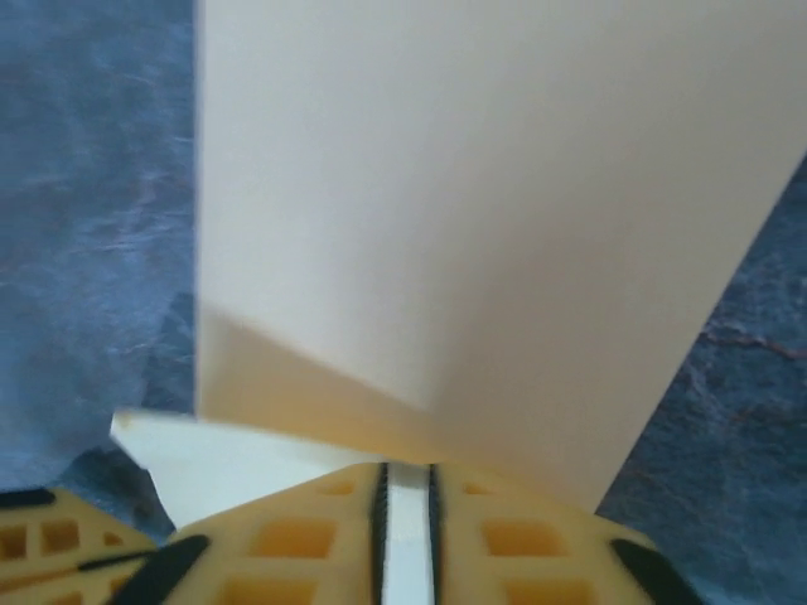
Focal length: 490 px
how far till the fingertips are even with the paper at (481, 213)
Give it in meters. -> ~0.008 meters
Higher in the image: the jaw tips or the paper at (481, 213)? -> the paper at (481, 213)
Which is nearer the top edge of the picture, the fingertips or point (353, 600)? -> the fingertips
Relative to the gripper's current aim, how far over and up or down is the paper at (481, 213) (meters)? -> right by 0.011 meters, then up by 0.050 meters
